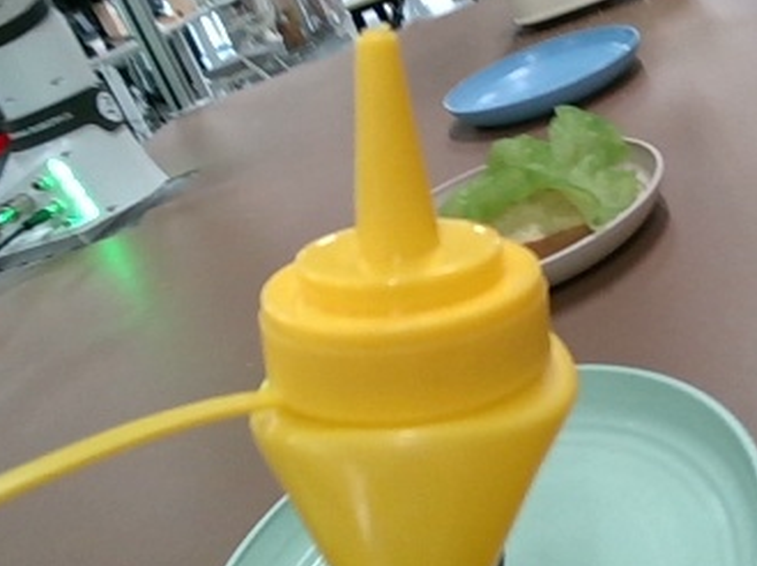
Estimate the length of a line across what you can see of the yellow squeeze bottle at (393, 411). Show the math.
Actual size ≈ 3.7 cm
Opposite edges: (267, 366), (540, 464)
Size in pixels = √((540 − 267)² + (464 − 366)²) = 290 px
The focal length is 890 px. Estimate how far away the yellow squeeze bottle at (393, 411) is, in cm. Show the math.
Distance = focal length × actual size / size in pixels = 890 × 3.7 / 290 = 11.4 cm
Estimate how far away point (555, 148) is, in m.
0.57
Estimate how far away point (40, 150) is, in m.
1.02
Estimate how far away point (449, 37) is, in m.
1.37
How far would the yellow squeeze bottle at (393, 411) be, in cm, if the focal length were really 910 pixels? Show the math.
Distance = focal length × actual size / size in pixels = 910 × 3.7 / 290 = 11.6 cm
